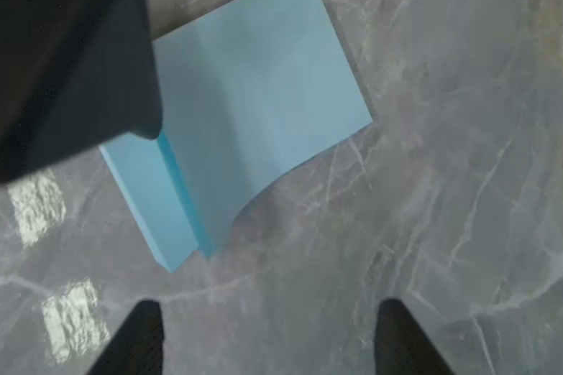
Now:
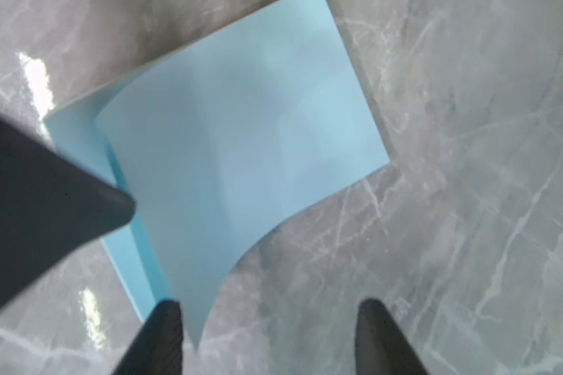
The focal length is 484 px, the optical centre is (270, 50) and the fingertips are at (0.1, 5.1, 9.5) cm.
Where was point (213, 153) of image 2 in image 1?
[218, 114]
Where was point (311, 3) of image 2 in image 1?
out of view
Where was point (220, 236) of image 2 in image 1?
[224, 191]
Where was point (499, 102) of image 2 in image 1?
[466, 69]
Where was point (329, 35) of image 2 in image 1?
[317, 11]
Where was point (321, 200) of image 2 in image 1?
[313, 157]
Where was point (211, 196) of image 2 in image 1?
[215, 154]
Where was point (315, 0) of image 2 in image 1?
out of view
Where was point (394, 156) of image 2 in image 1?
[376, 118]
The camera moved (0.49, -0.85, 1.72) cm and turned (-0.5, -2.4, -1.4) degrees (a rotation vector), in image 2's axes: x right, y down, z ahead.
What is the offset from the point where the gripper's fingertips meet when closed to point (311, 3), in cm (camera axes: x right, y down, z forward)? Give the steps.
Match in image 1: out of view, so can't triangulate
Estimated depth ~ 13.0 cm
Right of the camera = (x - centre x) * depth / focal length = (311 - 270) * 13.0 / 484 = 1.1 cm
Down from the camera = (y - centre y) * depth / focal length = (3 - 50) * 13.0 / 484 = -1.3 cm
Offset = (right, down, depth) - fingertips = (1.1, -1.3, 13.0) - (0.1, 5.1, 9.5) = (1.0, -6.4, 3.5) cm
If I closed now, would that point be between the fingertips? no
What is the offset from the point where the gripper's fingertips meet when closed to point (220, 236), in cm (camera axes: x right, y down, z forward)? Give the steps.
Match in image 1: (224, 191)
Lens distortion: small
With the camera's turn undone = (224, 191) rotated by (0.5, 2.4, 1.4) degrees = (241, 185)
Shift in y = 185 - 236 = -51 px
Pixels from centre = 185 - 50 = 135 px
Depth = (focal length * move down - pixels from centre * move ahead) / shift = (484 * (-0.85) - 135 * 1.72) / (-51) = (-411.4 - 232.2) / (-51) = -643.6 / (-51) = 12.6 cm
Right of the camera ~ -1.3 cm
Down from the camera ~ 4.5 cm
Offset = (right, down, depth) - fingertips = (-1.3, 4.5, 12.6) - (0.1, 5.1, 9.5) = (-1.4, -0.6, 3.1) cm
If I closed now, would that point be between the fingertips? no
